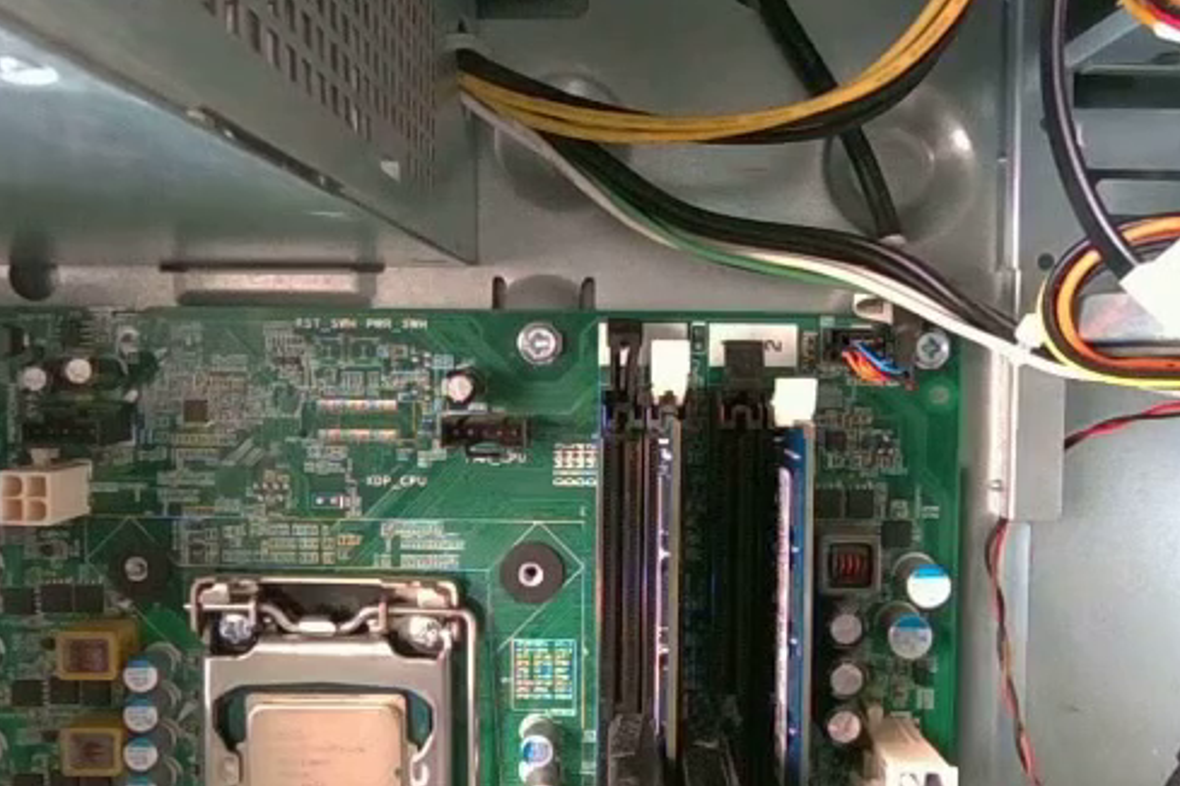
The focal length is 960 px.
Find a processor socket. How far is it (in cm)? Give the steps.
Position in the image: (334, 746)
Endpoints: (240, 781), (406, 781)
Apparent size = 406 - 240 = 166 px
Physical size ≈ 3.1 cm
Depth = focal length × physical size / apparent size = 960 × 3.1 / 166 = 17.9 cm
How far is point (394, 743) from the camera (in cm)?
17.6
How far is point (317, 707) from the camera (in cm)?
17.5
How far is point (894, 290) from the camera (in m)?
0.171
